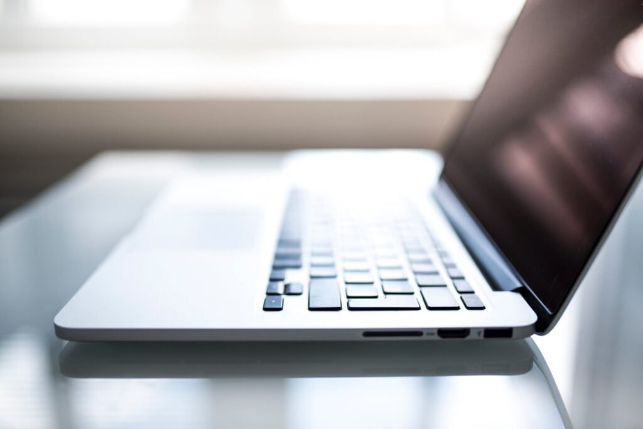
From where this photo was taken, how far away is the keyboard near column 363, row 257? 50.3cm.
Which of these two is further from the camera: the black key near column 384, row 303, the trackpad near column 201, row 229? The trackpad.
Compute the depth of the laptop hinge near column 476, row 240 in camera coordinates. 52.9cm.
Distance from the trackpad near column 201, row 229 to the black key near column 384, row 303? 16.2cm.
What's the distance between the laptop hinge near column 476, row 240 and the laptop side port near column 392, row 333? 12.6cm.
